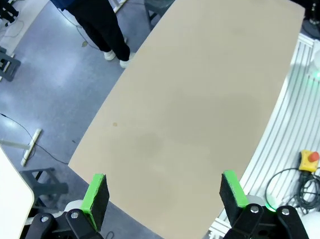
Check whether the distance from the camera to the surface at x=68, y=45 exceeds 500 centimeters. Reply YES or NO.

NO.

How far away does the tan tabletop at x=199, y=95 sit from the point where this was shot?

73.4 centimeters.

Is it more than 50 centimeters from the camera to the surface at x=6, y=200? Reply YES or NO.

YES.

